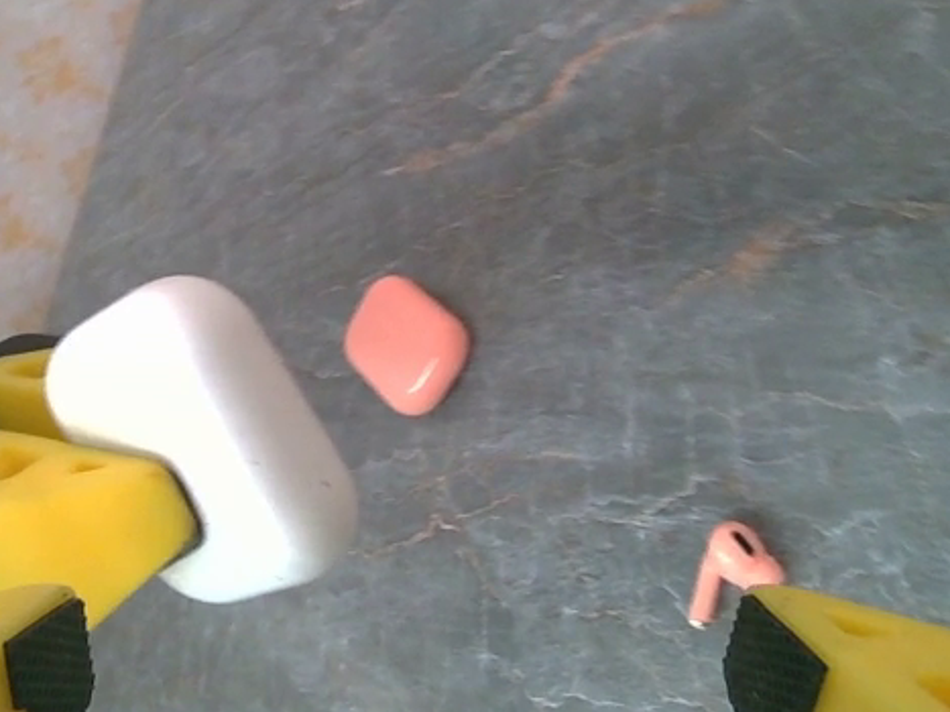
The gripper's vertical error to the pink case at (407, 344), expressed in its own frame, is 7 cm down.
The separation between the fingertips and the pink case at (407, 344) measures 23 cm.
